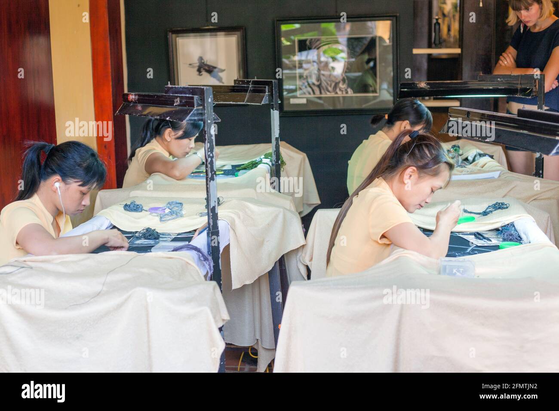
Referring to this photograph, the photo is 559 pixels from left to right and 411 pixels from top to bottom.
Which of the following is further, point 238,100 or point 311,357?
point 238,100

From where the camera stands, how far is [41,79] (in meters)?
3.87

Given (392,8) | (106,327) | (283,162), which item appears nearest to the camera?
(106,327)

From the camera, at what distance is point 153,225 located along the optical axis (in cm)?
242

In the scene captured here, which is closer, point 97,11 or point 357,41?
point 97,11

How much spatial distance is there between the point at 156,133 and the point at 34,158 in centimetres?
146

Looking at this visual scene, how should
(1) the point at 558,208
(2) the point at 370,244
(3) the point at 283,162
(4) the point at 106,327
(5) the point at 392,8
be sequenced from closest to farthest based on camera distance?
(4) the point at 106,327 → (2) the point at 370,244 → (1) the point at 558,208 → (3) the point at 283,162 → (5) the point at 392,8

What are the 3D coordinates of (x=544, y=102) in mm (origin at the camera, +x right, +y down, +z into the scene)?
(1365, -531, 3225)

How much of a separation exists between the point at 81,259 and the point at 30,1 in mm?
2583

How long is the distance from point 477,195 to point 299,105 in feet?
9.53

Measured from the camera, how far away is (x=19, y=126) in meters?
3.54

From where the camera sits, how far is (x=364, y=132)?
5758mm

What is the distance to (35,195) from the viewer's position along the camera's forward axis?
82.0 inches

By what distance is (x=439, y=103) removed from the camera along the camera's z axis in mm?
5949

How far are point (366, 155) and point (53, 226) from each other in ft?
6.73

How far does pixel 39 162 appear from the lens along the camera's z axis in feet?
6.89

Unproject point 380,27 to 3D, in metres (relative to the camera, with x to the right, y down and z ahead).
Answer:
(0.91, -1.60, 5.62)

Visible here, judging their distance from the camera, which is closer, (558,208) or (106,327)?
(106,327)

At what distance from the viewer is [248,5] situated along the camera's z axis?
5.63m

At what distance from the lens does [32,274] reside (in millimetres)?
1633

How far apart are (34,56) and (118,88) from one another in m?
1.49

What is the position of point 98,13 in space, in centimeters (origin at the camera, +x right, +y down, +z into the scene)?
(-138, -147, 479)

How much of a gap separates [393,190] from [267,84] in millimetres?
1443
